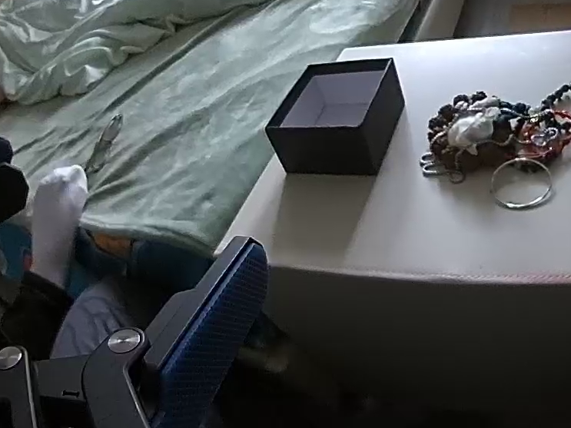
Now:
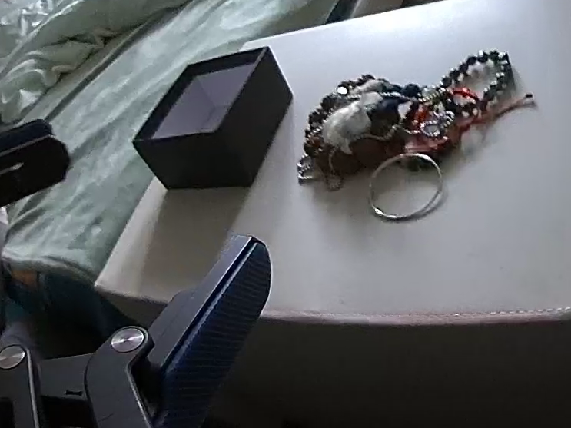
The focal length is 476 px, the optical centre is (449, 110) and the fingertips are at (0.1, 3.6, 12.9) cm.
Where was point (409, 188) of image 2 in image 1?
[523, 185]
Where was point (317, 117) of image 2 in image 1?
[438, 123]
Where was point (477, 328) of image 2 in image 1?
out of view
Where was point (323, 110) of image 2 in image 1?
[442, 117]
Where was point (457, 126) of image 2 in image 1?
[560, 140]
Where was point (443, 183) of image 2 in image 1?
[551, 182]
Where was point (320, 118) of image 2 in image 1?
[441, 124]
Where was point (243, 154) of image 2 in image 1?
[371, 148]
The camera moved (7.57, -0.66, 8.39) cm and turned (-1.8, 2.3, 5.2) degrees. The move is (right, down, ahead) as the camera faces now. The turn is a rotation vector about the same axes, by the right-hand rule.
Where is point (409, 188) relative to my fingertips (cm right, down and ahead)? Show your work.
Same point in image 1: (523, 185)
Lens distortion: small
With the camera's turn undone = (523, 185) rotated by (1.8, -2.3, -5.2) degrees = (509, 163)
Shift in x = 509 - 409 = 100 px
Pixels from centre = 509 - 449 = 60 px
Depth = (focal length * move right - pixels from centre * move ahead) / shift = (476 * 7.57 - 60 * 8.39) / 100 = (3603.32 - 503.4) / 100 = 3099.92 / 100 = 31.0 cm
Right of the camera = (x - centre x) * depth / focal length = (409 - 449) * 31.0 / 476 = -2.6 cm
Down from the camera = (y - centre y) * depth / focal length = (188 - 110) * 31.0 / 476 = 5.1 cm
Offset = (right, down, depth) - fingertips = (-2.6, 5.1, 31.0) - (0.1, 3.6, 12.9) = (-2.7, 1.5, 18.1) cm
Between the fingers? no
